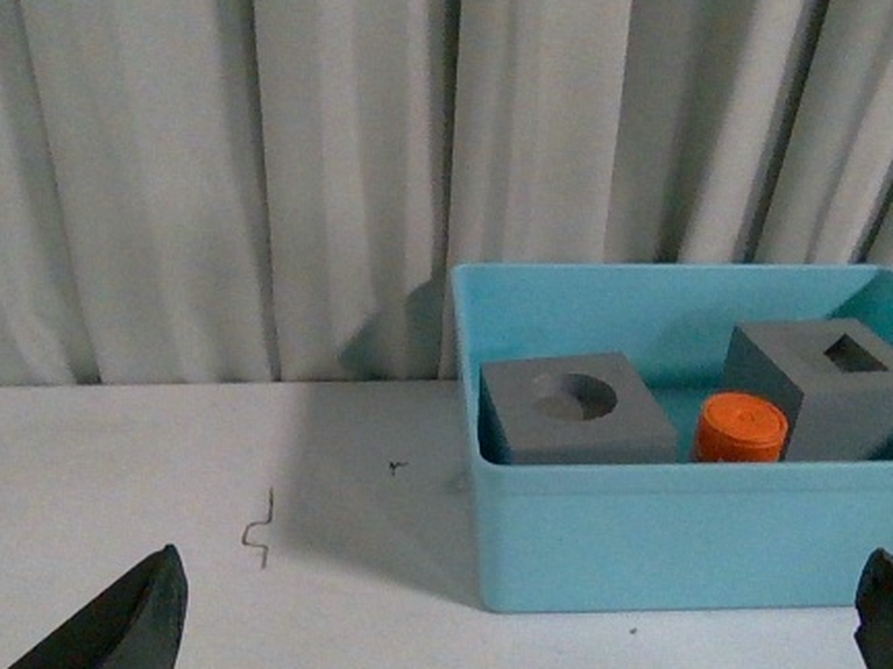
The blue box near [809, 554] closer than 260 millimeters to the fingertips? (yes/no)
=> No
